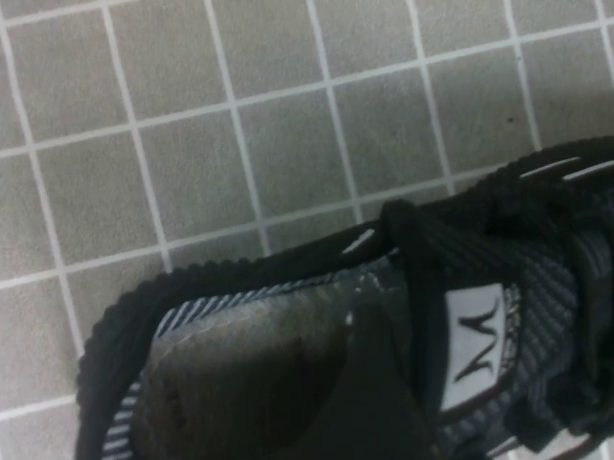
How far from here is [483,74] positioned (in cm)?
23.7

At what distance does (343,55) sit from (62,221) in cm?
12.8

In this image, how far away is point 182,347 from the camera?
206mm

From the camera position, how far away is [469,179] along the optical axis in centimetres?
23.6

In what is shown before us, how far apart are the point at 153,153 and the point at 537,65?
160 mm

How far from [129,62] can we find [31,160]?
0.174ft

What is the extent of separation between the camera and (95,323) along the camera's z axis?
223mm

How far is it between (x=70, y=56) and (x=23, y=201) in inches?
2.32

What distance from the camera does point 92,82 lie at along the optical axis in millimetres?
225

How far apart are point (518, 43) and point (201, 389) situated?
186mm

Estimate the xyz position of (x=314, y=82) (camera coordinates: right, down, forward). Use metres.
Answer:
(0.006, -0.062, 0.232)

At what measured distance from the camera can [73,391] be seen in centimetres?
22.2

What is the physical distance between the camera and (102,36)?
0.225 metres

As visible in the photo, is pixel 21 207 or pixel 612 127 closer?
pixel 21 207

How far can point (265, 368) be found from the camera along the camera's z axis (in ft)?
0.682

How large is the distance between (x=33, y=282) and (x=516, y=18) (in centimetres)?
21.9

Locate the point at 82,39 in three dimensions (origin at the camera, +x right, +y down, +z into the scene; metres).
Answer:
(-0.083, -0.076, 0.224)

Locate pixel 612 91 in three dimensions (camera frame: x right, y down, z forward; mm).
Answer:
(131, -60, 242)

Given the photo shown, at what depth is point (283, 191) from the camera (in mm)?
230
